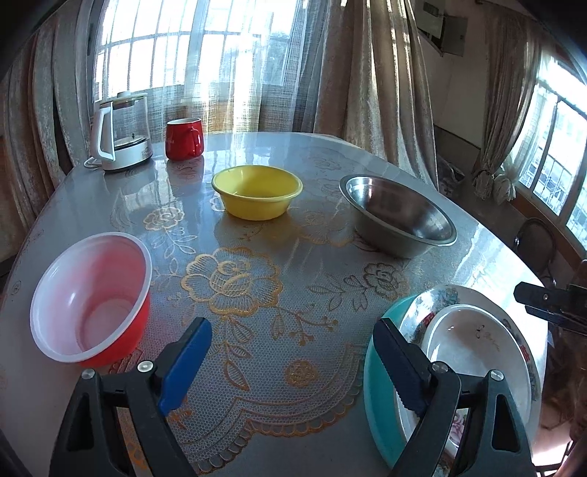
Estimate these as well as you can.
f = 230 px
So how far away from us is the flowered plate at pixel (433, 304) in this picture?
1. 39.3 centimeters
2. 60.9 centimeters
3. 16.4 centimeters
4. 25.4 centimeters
3
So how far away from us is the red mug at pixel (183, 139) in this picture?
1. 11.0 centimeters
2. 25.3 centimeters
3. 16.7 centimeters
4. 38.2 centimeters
4
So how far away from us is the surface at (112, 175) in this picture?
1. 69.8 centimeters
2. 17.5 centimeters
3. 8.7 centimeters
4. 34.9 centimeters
4
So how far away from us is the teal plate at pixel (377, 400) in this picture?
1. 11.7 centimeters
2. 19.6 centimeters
1
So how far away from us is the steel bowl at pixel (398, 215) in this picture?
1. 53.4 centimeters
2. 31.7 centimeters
2
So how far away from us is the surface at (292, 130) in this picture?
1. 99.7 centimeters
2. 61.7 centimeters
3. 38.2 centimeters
1
